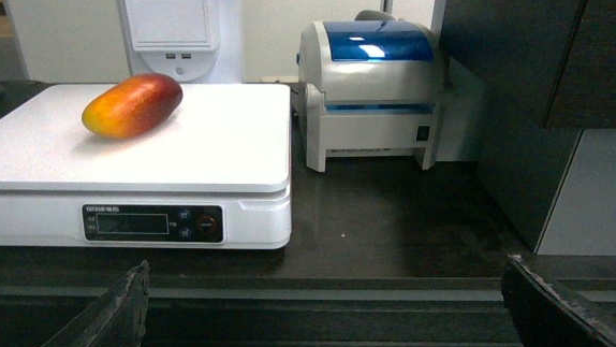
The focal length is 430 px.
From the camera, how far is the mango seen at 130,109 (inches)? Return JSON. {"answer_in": 17.5}
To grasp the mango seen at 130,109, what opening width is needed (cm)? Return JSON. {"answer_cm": 5.9}
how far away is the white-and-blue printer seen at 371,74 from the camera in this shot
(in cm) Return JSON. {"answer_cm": 51.8}
